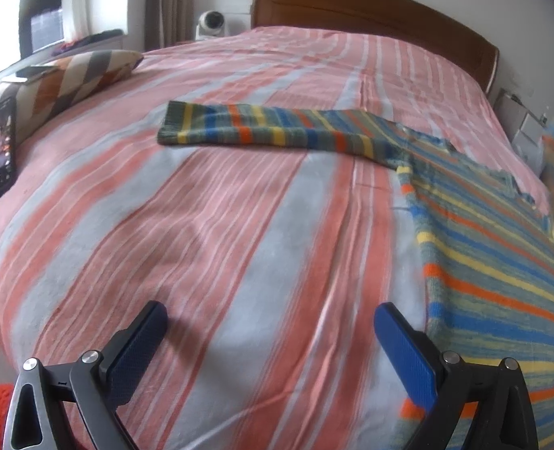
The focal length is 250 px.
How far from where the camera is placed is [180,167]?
0.17 m

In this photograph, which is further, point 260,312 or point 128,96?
point 128,96

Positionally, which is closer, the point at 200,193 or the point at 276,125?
the point at 200,193

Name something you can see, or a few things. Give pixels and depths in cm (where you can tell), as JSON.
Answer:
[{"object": "brown wooden headboard", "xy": [372, 10]}, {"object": "bed", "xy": [207, 224], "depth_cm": 14.1}, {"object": "patterned pillow", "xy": [69, 79]}, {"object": "striped sweater", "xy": [505, 272]}]

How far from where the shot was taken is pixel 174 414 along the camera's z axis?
0.07 m

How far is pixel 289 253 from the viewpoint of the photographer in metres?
0.14

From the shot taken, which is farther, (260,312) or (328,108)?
(328,108)

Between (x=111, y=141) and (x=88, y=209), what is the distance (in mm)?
94

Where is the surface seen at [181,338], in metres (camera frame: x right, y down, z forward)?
(-0.043, 0.051, 0.097)

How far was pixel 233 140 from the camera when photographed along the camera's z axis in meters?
0.20

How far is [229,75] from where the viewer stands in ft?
1.22

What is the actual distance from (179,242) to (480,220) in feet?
0.88

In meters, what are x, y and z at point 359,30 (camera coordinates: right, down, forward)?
(0.535, -1.244, 1.160)

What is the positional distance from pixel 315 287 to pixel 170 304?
0.238ft

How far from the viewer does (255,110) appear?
259 mm

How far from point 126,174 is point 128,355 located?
0.14m

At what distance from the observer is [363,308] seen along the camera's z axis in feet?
0.39

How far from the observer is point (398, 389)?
92mm
